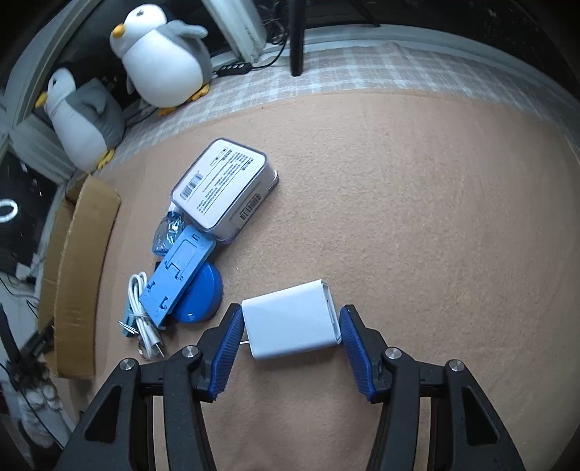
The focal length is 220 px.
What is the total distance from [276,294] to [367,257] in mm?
60

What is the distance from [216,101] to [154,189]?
14.7 centimetres

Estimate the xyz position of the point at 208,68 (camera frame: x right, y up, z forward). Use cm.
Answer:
(-12.7, 28.1, 23.9)

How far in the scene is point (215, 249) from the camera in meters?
0.165

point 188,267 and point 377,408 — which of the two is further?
point 188,267

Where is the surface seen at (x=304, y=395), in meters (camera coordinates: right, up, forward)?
(0.008, -0.089, 0.118)

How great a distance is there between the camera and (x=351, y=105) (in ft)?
0.567

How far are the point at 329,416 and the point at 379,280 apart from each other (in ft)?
0.298

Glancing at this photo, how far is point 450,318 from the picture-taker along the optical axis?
0.106 metres

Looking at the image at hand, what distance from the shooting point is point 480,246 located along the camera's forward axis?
0.362 ft

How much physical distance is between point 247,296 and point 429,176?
0.514 feet

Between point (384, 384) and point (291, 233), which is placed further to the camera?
point (291, 233)

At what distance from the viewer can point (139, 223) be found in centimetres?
20.9

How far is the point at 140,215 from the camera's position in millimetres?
212

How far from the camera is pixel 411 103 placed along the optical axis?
0.514ft

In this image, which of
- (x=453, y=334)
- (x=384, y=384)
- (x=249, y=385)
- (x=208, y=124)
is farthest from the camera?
(x=208, y=124)

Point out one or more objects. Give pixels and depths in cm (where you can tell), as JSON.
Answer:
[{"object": "white charger block", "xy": [290, 319], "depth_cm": 10.8}, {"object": "white flat box", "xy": [221, 184], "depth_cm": 15.0}, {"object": "clear blue bag", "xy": [167, 232]}, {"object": "blue round disc", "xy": [203, 296], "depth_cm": 14.2}, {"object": "blue phone stand", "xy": [178, 275], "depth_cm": 14.4}, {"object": "white coiled cable", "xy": [141, 311]}]

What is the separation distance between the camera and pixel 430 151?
139 mm
